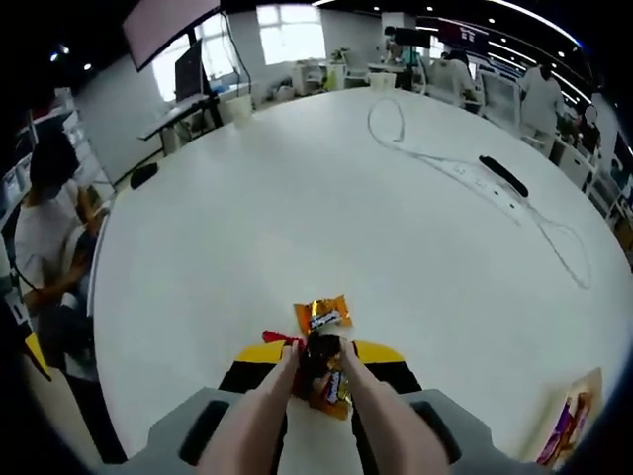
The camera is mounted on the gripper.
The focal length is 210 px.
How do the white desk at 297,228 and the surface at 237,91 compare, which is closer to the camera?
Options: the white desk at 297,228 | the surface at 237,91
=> the white desk at 297,228
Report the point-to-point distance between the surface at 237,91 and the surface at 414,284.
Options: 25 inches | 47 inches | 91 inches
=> 91 inches
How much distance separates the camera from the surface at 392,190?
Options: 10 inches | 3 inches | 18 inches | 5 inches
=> 10 inches
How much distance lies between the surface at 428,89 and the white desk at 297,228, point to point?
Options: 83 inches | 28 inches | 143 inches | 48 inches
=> 83 inches
